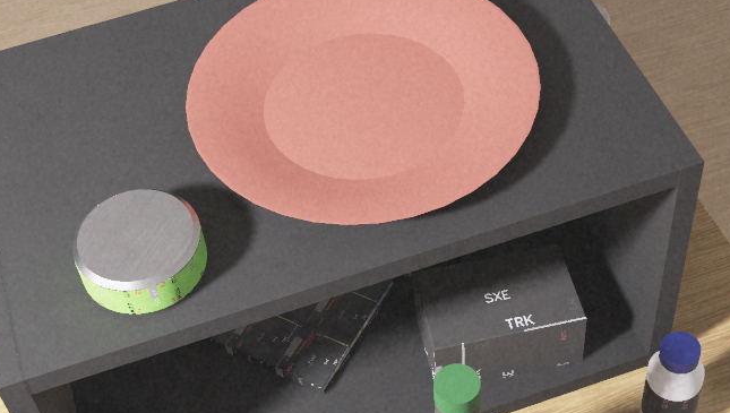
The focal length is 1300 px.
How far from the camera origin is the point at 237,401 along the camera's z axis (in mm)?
1081

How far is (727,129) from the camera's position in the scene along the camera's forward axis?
2.313m

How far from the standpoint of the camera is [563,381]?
107.0 centimetres

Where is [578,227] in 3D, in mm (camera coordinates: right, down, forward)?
(190, 19, 1158)

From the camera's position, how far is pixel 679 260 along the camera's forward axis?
3.238 feet

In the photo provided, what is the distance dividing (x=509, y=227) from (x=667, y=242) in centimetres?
15.0

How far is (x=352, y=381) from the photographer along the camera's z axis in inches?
42.71

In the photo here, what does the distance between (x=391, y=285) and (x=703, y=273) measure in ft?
0.904

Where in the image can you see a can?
(140, 251)

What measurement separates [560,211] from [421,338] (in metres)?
0.258

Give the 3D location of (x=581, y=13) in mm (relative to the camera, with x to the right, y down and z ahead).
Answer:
(166, -149, 1005)

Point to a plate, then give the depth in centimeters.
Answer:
[362,96], 96.1 centimeters

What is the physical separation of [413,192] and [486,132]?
75 millimetres

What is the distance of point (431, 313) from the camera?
104.5cm

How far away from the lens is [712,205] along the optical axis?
7.245 feet

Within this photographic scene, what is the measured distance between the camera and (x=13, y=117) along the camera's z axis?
0.980 meters
